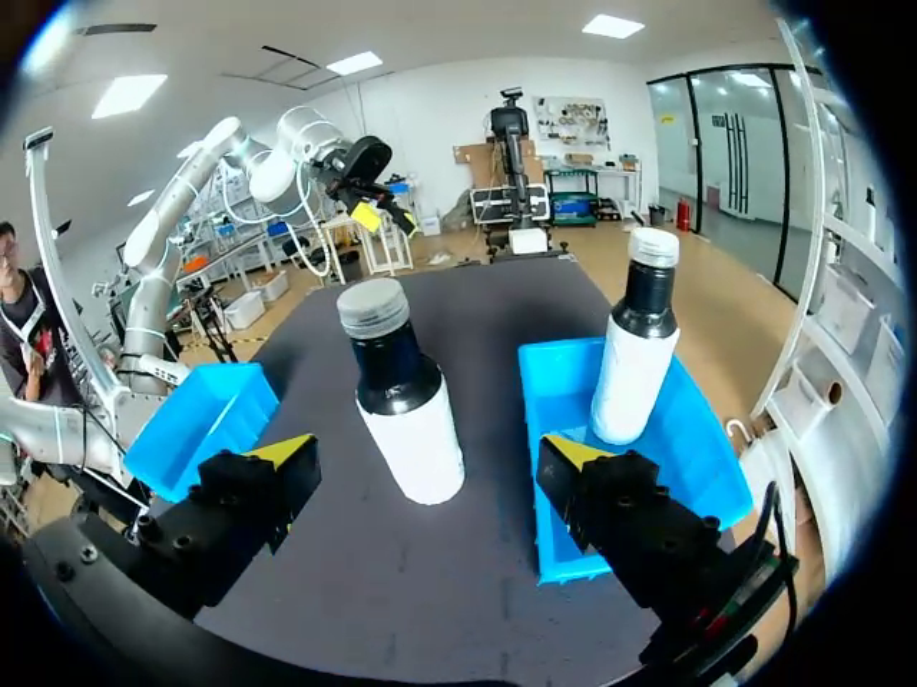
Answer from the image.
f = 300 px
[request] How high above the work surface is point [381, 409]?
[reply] Its height is 12.9 centimetres.
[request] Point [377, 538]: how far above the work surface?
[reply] Its height is 0.0 centimetres.
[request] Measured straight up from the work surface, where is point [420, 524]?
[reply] It's 0.0 centimetres up.
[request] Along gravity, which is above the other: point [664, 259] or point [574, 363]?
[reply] It's point [664, 259].
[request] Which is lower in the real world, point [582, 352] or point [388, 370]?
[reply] Point [582, 352] is lower.
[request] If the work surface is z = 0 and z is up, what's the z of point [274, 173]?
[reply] Its height is 32.1 centimetres.
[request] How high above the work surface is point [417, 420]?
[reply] Its height is 11.6 centimetres.
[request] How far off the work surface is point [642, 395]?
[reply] Its height is 7.3 centimetres.
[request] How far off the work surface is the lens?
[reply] It's 26.2 centimetres up.
